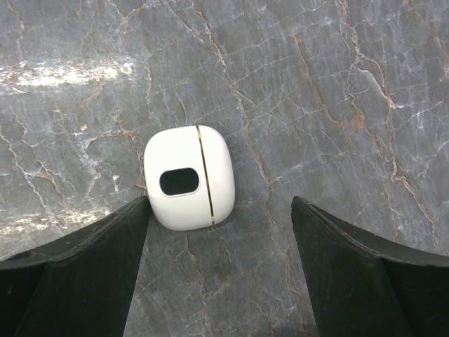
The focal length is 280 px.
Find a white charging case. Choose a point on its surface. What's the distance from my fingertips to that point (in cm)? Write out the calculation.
Where the fingertips would meet: pixel (219, 207), depth ≈ 14.9 cm
White charging case: pixel (187, 165), depth ≈ 13.4 cm
Forward = object depth − fingertip depth = 13.4 − 14.9 = -1.5 cm
Right of the fingertips ≈ -1.5 cm
Down from the fingertips ≈ -2.3 cm
Straight-line distance = √(forward² + right² + down²) = √((-1.5)² + (-1.5)² + (-2.3)²) = 3.1 cm
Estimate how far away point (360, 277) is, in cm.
7.8
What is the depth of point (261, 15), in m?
0.161
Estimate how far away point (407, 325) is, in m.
0.063
